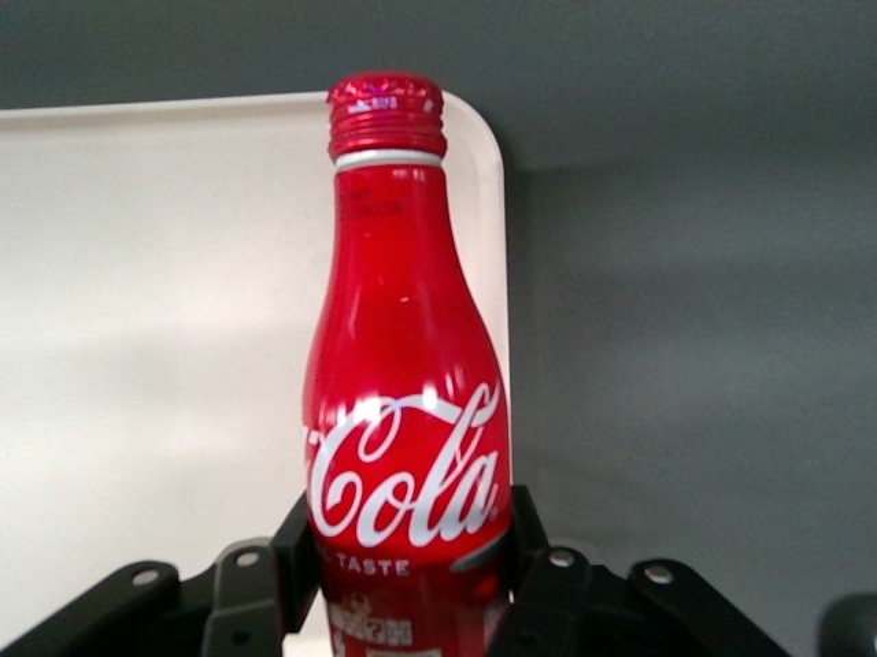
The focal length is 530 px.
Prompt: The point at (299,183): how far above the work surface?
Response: 0.0 cm

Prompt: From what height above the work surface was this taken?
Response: 22.1 cm

